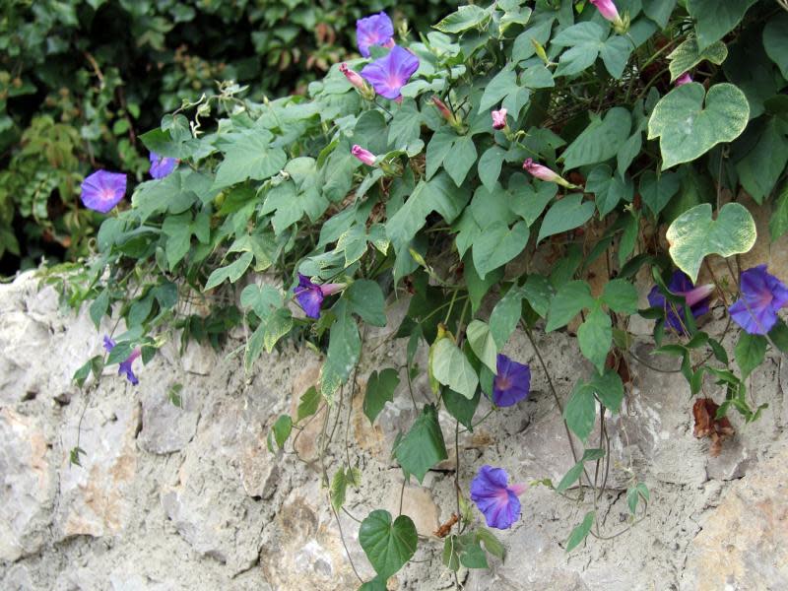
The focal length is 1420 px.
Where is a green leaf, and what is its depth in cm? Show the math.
Location: (696, 120)
Edge pixels: (649, 139), (746, 98)
Size in pixels = sqrt((746 - 649)**2 + (139 - 98)**2) = 105 px
Physical size ~ 10.7 cm
Distance = focal length * physical size / size in pixels = 1420 * 10.7 / 105 = 144.7 cm
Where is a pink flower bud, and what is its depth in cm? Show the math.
Location: (546, 173)
Edge pixels: (523, 163), (575, 188)
Size in pixels = sqrt((575 - 523)**2 + (188 - 163)**2) = 58 px
Physical size ~ 6.5 cm
Distance = focal length * physical size / size in pixels = 1420 * 6.5 / 58 = 159.1 cm
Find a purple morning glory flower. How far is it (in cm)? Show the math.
Location: (689, 295)
Edge pixels: (651, 306), (713, 290)
Size in pixels = sqrt((713 - 651)**2 + (306 - 290)**2) = 64 px
Physical size ~ 7.1 cm
Distance = focal length * physical size / size in pixels = 1420 * 7.1 / 64 = 157.5 cm
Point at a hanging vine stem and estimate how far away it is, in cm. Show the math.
Location: (554, 395)
Edge pixels: (522, 320), (589, 482)
Size in pixels = sqrt((589 - 522)**2 + (482 - 320)**2) = 175 px
Physical size ~ 20.9 cm
Distance = focal length * physical size / size in pixels = 1420 * 20.9 / 175 = 169.6 cm
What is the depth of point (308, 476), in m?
2.02
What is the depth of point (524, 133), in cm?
160.3
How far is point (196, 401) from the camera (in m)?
2.21
